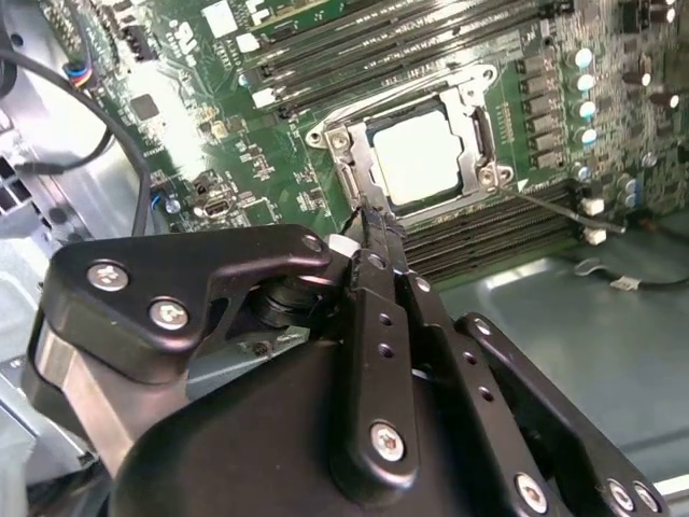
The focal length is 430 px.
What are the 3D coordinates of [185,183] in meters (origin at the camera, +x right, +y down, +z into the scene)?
(-0.085, -0.040, 0.232)

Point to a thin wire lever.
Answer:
[588, 221]

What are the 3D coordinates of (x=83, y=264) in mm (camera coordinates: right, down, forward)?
(-42, 1, 69)

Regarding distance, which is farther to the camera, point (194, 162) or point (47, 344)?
point (194, 162)

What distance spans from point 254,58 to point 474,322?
16.3cm

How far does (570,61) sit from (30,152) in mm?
287

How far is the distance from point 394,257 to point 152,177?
157mm

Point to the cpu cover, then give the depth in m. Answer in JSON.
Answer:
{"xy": [354, 162], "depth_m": 0.229}

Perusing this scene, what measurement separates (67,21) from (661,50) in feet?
0.949

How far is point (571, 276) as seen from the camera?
0.253 meters

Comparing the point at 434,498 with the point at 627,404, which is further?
the point at 627,404

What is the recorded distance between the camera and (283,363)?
0.254ft

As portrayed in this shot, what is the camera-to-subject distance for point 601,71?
218mm

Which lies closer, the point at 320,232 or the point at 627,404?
the point at 627,404

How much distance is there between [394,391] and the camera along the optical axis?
73 mm

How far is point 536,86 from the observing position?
21.4cm

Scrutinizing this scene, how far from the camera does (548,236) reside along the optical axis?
0.259 meters

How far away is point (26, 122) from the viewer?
0.224 m

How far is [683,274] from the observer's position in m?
0.219
